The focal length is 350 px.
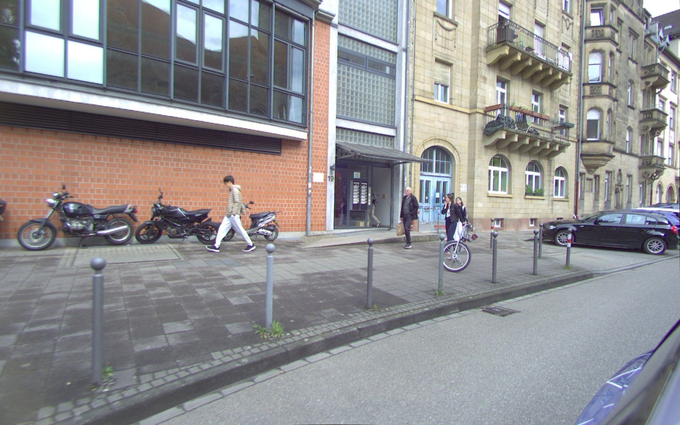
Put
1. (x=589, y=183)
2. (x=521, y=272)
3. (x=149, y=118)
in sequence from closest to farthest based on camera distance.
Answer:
(x=521, y=272) < (x=149, y=118) < (x=589, y=183)

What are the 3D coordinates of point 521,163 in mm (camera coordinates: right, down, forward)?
(9593, -2248, 18148)

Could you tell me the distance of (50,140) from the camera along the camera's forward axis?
8.00 meters

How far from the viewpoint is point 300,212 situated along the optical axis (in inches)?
457

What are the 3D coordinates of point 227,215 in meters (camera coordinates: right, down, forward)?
(-2.52, 0.15, 8.24)

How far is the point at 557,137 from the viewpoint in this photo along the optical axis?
65.8ft

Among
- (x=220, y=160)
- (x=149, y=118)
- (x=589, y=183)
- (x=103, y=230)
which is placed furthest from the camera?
(x=589, y=183)

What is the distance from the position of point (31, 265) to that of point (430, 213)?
13.3m

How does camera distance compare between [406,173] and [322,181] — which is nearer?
[322,181]

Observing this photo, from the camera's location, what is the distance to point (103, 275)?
5.70 m

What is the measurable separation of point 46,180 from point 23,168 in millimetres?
450

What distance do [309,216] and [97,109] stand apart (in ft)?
20.7

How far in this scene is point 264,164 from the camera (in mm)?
10859

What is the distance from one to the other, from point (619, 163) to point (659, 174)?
9318 mm

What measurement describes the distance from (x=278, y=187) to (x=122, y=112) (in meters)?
4.56

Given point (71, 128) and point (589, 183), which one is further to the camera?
point (589, 183)

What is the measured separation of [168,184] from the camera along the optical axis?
30.8ft

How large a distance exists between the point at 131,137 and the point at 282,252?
479 cm

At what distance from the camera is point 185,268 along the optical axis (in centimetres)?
645

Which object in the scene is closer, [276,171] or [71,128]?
[71,128]

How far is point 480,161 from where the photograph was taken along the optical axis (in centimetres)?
1629

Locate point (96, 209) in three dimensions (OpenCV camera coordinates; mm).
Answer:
(-5487, 13, 8085)

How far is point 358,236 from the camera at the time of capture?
37.9ft
